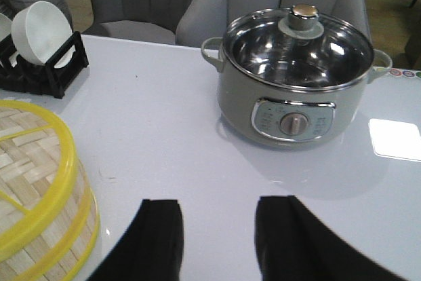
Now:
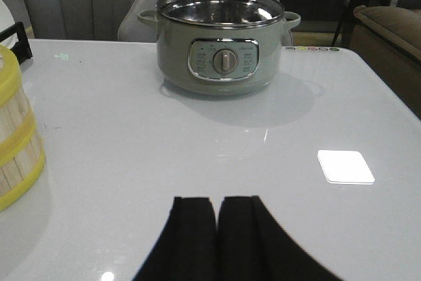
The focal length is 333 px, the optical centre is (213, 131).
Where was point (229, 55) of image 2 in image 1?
[300, 120]
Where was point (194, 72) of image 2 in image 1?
[256, 128]
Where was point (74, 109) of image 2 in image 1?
[128, 150]
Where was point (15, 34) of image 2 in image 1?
[73, 46]
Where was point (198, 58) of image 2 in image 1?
[263, 117]
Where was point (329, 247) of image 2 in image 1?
out of view
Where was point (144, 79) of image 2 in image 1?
[200, 109]
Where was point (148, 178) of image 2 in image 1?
[199, 267]
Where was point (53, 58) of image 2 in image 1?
[109, 68]
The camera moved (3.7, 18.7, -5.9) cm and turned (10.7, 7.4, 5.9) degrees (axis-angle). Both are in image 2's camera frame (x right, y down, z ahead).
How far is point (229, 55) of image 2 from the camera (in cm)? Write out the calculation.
Match in image 1: (300, 120)
Lens distortion: small
Corrected for the turn = (300, 120) rotated by (-10.7, -7.4, -5.9) degrees = (257, 175)
Disparity in y = 175 - 55 = 120 px
Pixels from centre = 175 - 131 = 44 px
Depth = (focal length * move down - pixels from centre * move ahead) / disparity = (333 * 18.7 - 44 * (-5.9)) / 120 = (6227.1 - (-259.6)) / 120 = 6486.7 / 120 = 54.1 cm
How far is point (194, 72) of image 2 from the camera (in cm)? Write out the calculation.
Match in image 1: (256, 128)
Lens distortion: small
Corrected for the turn = (256, 128) rotated by (-10.7, -7.4, -5.9) degrees = (216, 188)
Disparity in y = 188 - 72 = 116 px
Pixels from centre = 188 - 131 = 57 px
Depth = (focal length * move down - pixels from centre * move ahead) / disparity = (333 * 18.7 - 57 * (-5.9)) / 116 = (6227.1 - (-336.3)) / 116 = 6563.4 / 116 = 56.6 cm
